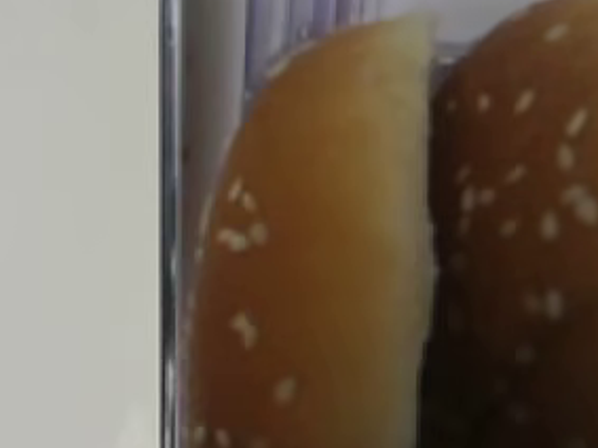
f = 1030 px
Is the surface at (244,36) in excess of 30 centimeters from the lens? No
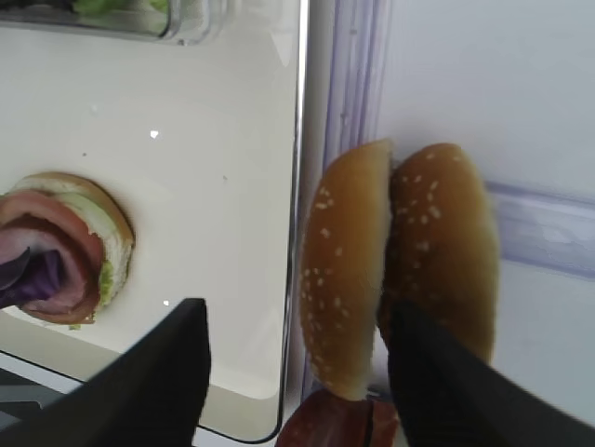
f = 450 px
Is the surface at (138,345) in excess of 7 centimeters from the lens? Yes
